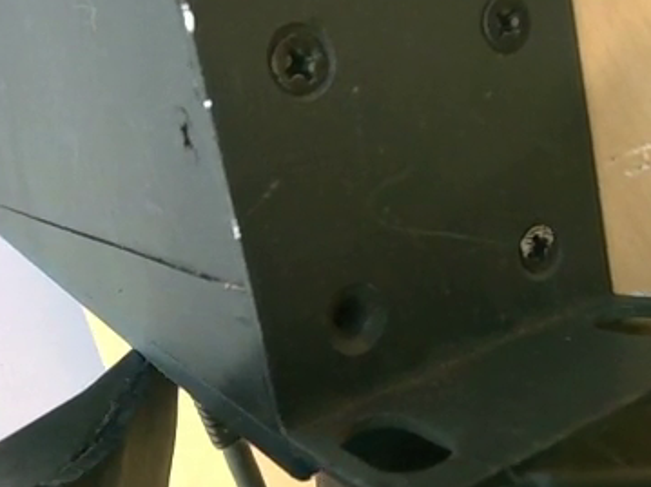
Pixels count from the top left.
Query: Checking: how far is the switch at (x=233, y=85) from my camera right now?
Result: 5.9 cm.
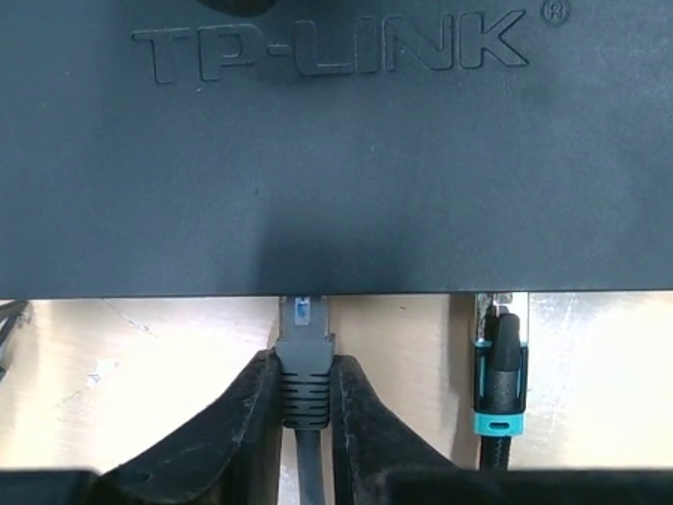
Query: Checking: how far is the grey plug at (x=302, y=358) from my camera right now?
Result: 13.4 cm.
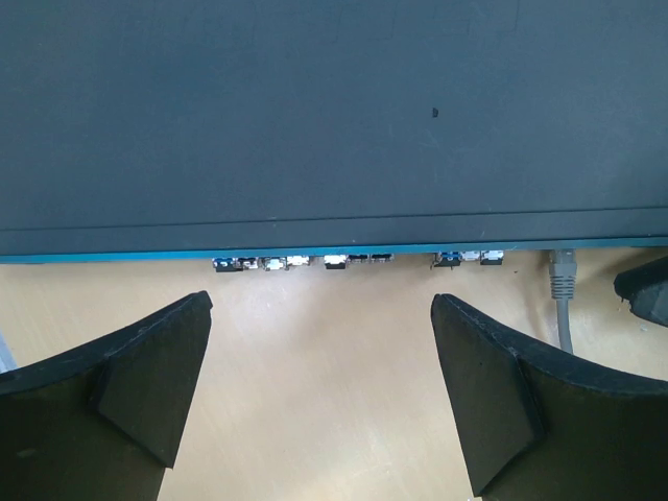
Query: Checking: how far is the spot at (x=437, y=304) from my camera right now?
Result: 14.6 cm.
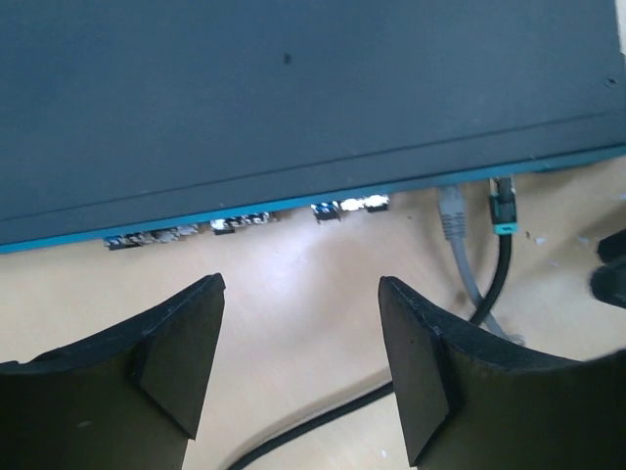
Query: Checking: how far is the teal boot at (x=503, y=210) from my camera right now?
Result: 19.7 cm.
